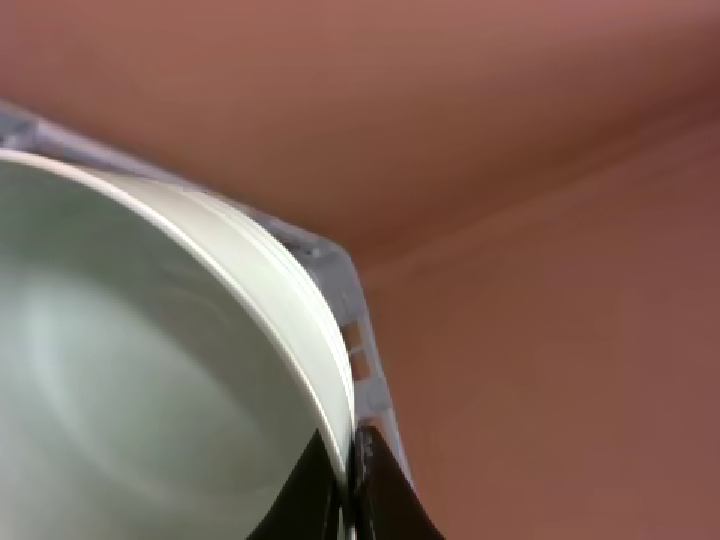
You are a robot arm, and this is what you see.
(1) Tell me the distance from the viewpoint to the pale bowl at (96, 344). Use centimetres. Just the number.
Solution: 12.2
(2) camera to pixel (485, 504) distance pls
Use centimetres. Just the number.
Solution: 54.0
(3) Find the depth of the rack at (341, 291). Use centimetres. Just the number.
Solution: 49.4
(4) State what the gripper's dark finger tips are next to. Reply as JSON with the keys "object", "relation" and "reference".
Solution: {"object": "gripper finger tips", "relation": "next to", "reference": "rim of the pale bowl"}
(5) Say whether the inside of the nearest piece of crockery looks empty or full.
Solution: empty
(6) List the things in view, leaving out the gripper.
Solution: stacked pale bowls, grey rack, reddish-brown surface
